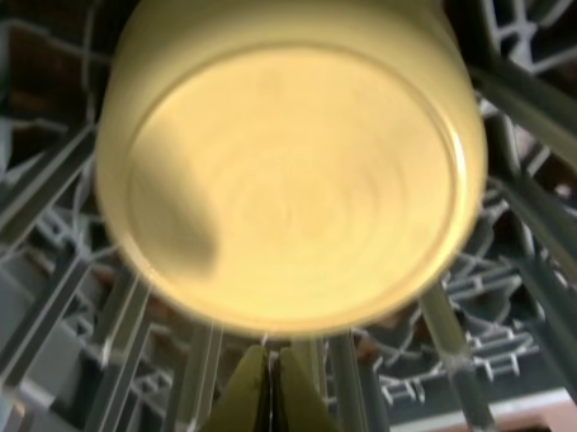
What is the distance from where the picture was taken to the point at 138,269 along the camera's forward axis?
0.114m

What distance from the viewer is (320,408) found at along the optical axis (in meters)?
0.065

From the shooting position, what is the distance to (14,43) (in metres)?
0.157

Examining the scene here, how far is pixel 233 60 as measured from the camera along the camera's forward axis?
0.270 feet

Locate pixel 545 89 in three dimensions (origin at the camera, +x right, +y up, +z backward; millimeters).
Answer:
(84, 42, -140)

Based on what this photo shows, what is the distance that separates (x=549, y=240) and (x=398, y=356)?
134mm

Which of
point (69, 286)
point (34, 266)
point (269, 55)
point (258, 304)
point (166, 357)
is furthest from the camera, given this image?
point (166, 357)

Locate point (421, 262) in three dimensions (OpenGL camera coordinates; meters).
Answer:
(0.036, -0.013, -0.113)

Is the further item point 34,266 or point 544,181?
point 34,266

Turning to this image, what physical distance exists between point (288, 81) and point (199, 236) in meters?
0.046

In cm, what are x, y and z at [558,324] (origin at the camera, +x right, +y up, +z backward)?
(12.1, -4.9, -19.0)

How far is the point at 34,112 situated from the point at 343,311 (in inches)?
5.92

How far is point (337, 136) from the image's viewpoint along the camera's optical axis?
0.301ft

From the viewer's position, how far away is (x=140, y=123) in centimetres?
9.0

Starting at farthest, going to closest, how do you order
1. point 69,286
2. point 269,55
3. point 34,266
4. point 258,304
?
point 34,266 > point 69,286 > point 258,304 > point 269,55

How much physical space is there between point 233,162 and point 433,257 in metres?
0.059

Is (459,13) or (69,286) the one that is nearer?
(459,13)

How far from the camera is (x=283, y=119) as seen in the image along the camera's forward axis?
8.9 centimetres

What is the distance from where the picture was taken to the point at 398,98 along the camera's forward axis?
0.287ft

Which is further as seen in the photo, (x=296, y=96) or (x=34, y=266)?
(x=34, y=266)

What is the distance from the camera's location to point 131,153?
0.093 metres

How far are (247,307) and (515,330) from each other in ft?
0.649

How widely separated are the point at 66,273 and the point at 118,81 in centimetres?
13.9
